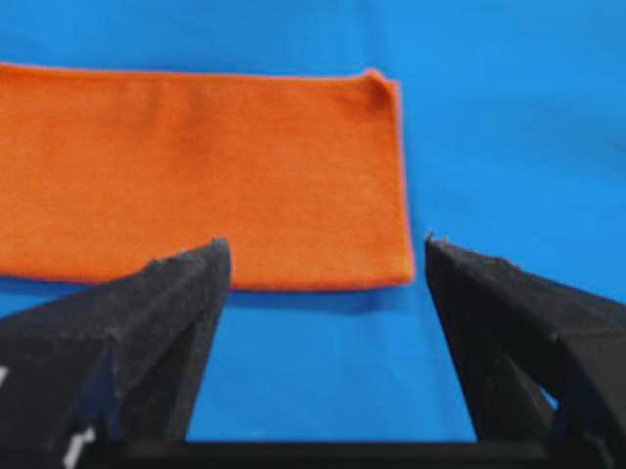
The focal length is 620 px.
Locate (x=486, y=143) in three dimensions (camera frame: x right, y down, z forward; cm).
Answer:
(11.4, -5.4, 38.5)

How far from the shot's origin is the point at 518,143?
38.6 centimetres

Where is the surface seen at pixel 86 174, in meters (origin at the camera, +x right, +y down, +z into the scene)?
(-0.124, -0.032, 0.357)

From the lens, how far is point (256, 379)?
303mm

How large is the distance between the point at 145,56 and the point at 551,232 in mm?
275

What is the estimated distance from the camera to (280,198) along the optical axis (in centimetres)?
34.3

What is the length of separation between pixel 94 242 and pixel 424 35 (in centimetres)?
26.0

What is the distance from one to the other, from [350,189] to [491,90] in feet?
0.429

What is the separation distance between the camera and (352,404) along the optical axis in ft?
0.982

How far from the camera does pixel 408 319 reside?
1.059 feet

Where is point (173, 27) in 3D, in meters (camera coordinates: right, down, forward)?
(-0.087, -0.137, 0.421)

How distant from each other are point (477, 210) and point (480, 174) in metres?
0.026

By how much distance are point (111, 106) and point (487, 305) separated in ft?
1.055

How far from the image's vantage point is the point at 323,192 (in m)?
0.347

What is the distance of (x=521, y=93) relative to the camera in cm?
40.8

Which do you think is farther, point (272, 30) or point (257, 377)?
point (272, 30)

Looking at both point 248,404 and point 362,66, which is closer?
point 248,404

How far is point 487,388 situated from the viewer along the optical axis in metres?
0.123

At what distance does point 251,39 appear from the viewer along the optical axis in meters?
0.418

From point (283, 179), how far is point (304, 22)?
0.140 m
